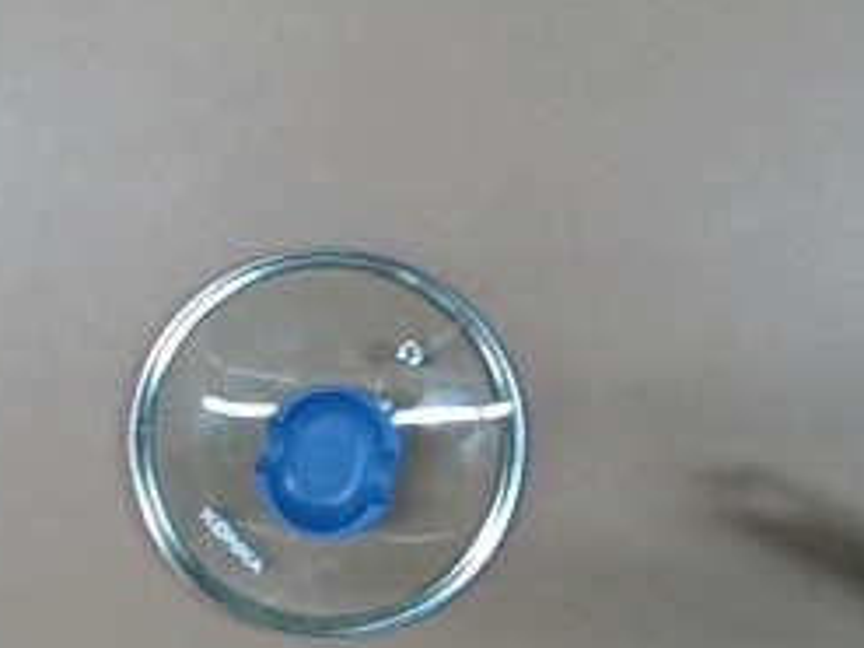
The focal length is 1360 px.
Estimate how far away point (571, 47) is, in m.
0.594
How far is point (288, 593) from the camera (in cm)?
60.5
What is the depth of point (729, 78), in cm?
59.5
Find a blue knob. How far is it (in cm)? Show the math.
Position in the image: (327, 464)
Opposite edges: (309, 535), (346, 388)
Apparent size = √((346 − 309)² + (535 − 388)²) = 152 px
Real size ≈ 6.1 cm
Depth = focal length × real size ÷ apparent size = 1360 × 6.1 ÷ 152 = 54.6 cm
